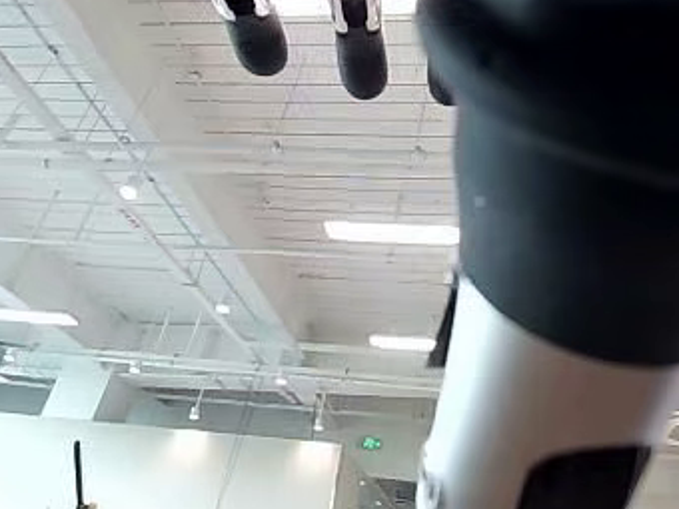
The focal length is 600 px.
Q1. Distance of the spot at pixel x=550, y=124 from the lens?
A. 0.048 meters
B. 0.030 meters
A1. A.

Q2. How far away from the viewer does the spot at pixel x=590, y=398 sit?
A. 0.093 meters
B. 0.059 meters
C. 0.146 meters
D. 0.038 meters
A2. B.

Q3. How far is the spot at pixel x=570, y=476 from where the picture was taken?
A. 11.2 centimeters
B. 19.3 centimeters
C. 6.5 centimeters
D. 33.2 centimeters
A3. C.

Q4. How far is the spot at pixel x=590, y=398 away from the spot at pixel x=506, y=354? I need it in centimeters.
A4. 0.9 centimeters

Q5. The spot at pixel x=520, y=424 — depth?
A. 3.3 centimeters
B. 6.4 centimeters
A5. B.

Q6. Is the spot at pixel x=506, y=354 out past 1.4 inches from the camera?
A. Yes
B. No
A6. A.

